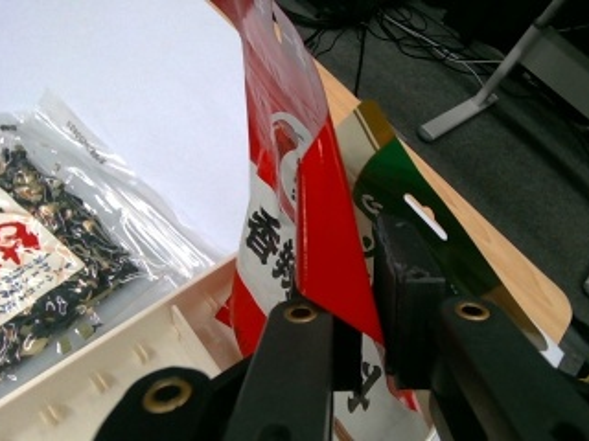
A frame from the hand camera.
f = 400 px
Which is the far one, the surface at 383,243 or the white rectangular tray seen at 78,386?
the white rectangular tray seen at 78,386
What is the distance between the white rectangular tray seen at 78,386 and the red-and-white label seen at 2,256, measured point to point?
9.6 cm
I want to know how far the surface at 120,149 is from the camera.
33.5 cm
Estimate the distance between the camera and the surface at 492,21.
181.5 cm
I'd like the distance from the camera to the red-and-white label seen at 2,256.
25.8 cm
